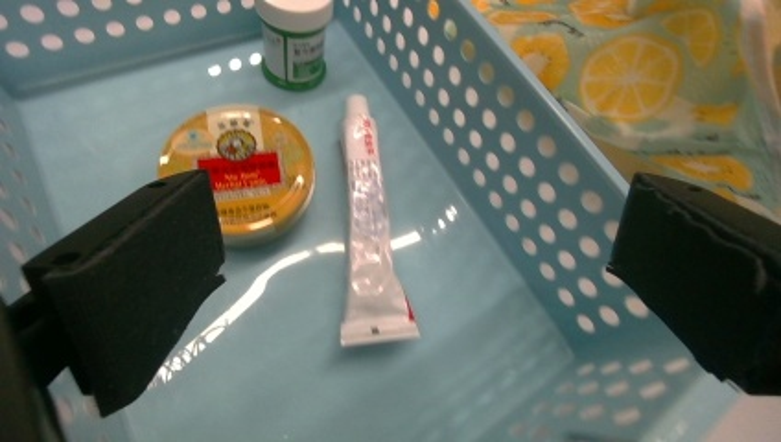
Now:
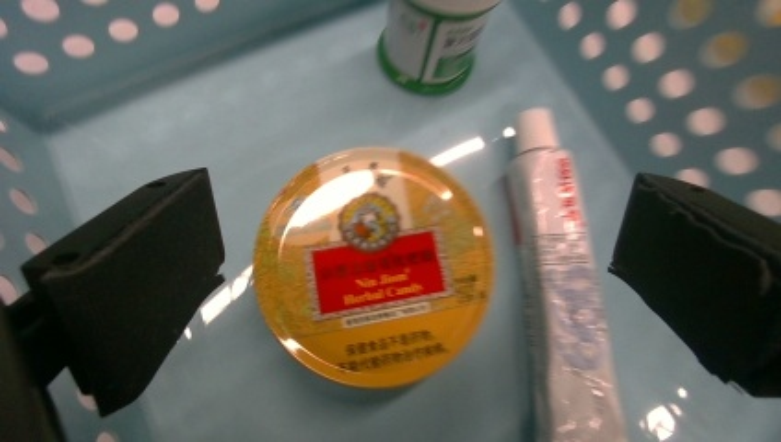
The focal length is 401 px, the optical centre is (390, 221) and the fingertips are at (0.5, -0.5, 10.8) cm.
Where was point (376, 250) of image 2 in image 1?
[239, 160]
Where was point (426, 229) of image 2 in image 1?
[272, 150]
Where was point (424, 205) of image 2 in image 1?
[272, 137]
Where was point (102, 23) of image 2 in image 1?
[70, 29]
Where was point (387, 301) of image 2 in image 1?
[243, 187]
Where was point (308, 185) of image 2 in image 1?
[199, 122]
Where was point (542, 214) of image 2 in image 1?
[352, 150]
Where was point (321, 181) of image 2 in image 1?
[207, 121]
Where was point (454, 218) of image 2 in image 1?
[290, 145]
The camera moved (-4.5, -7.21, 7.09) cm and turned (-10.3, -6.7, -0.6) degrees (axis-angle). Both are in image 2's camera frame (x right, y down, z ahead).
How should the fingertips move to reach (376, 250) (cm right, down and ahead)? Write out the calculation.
Match in image 1: (239, 160)
Lens distortion: small
Without the rotation = (239, 160) rotated by (10.3, 6.7, 0.6) degrees = (286, 86)
Parallax in y = 86 - 250 = -164 px
Pixels from centre = 86 - 221 = -135 px
Depth = (focal length * move down - pixels from centre * move ahead) / parallax = (401 * (-7.21) - (-135) * 7.09) / (-164) = (-2891.21 - (-957.15)) / (-164) = -1934.06 / (-164) = 11.8 cm
Right of the camera = (x - centre x) * depth / focal length = (376 - 390) * 11.8 / 401 = -0.4 cm
Down from the camera = (y - centre y) * depth / focal length = (250 - 221) * 11.8 / 401 = 0.9 cm
From the fingertips = (right, down, depth) - fingertips = (-0.4, 0.9, 11.8) - (0.5, -0.5, 10.8) = (-0.9, 1.4, 1.0) cm
Between the fingers? maybe
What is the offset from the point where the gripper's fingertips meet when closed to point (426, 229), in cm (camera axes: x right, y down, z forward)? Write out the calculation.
Match in image 1: (272, 150)
Lens distortion: small
Without the rotation = (272, 150) rotated by (10.3, 6.7, 0.6) degrees = (318, 74)
Parallax in y = 74 - 229 = -155 px
Pixels from centre = 74 - 221 = -147 px
Depth = (focal length * move down - pixels from centre * move ahead) / parallax = (401 * (-7.21) - (-147) * 7.09) / (-155) = (-2891.21 - (-1042.23)) / (-155) = -1848.98 / (-155) = 11.9 cm
Right of the camera = (x - centre x) * depth / focal length = (426 - 390) * 11.9 / 401 = 1.1 cm
Down from the camera = (y - centre y) * depth / focal length = (229 - 221) * 11.9 / 401 = 0.2 cm
From the fingertips = (right, down, depth) - fingertips = (1.1, 0.2, 11.9) - (0.5, -0.5, 10.8) = (0.6, 0.7, 1.1) cm
Between the fingers? maybe
